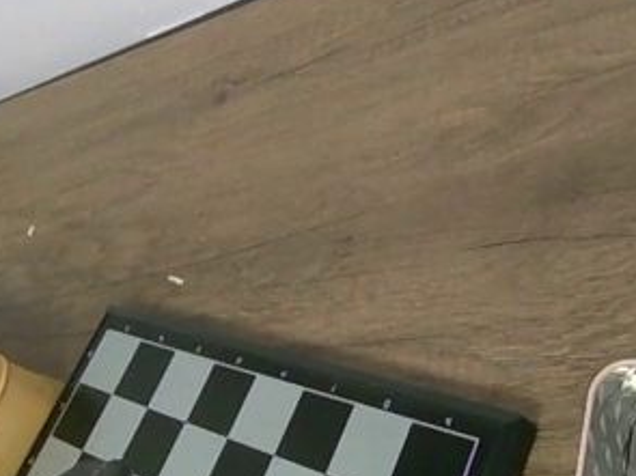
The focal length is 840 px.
[INFO] pixel (192, 235) distance from viewpoint (m): 0.531
[INFO] more remote of pixel (214, 446) and pixel (229, 216): pixel (229, 216)
[INFO] pixel (85, 410) depth estimate (m): 0.477
